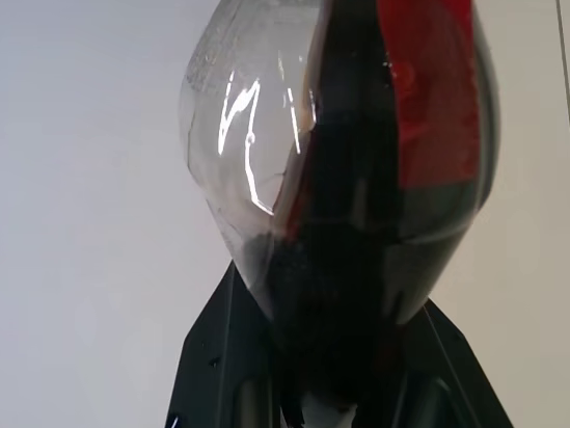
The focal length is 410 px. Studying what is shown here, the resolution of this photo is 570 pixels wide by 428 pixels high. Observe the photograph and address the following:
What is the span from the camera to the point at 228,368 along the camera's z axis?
0.060m

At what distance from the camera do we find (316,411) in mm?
71

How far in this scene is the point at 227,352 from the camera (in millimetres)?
61

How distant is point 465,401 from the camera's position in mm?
62

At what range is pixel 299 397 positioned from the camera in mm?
70

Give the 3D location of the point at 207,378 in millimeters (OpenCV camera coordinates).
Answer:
(-11, 24, 59)

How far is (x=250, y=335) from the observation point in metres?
0.064

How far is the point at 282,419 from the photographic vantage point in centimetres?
6.9

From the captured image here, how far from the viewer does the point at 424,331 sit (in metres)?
0.071

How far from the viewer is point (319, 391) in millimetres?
69
